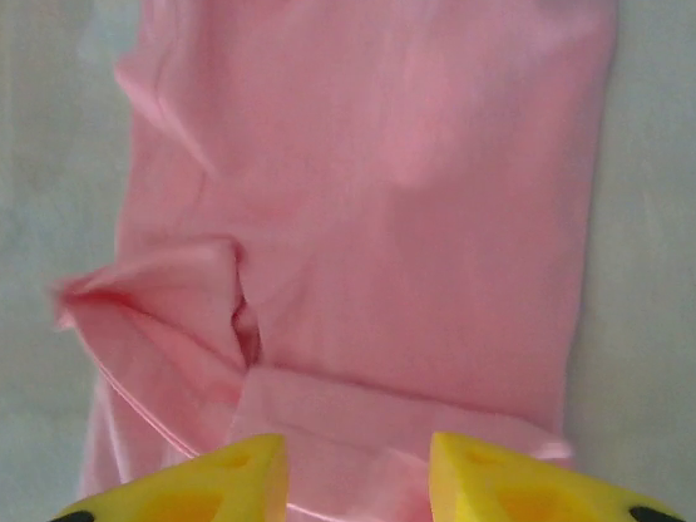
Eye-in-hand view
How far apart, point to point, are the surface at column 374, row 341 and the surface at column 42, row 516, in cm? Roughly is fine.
About 25 cm.
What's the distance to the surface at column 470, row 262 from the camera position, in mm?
About 163 mm.
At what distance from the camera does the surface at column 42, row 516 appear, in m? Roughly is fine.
About 0.29 m.
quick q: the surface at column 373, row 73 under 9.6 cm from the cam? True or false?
False.
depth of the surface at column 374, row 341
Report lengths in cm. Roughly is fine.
About 18 cm.
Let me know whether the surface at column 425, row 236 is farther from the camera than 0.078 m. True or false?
True.
